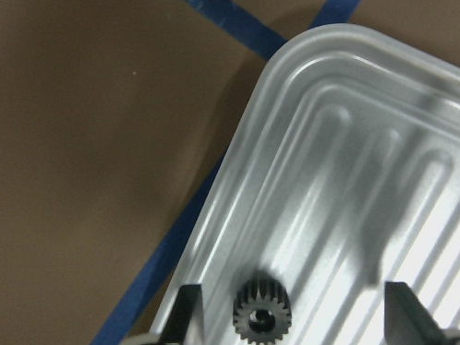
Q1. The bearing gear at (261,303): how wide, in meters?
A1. Roughly 0.020 m.

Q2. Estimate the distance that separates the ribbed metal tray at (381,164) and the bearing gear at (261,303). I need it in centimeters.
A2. Roughly 6.5 cm.

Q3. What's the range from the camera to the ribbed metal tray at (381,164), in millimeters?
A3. Roughly 155 mm.

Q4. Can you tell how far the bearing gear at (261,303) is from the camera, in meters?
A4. Roughly 0.151 m.

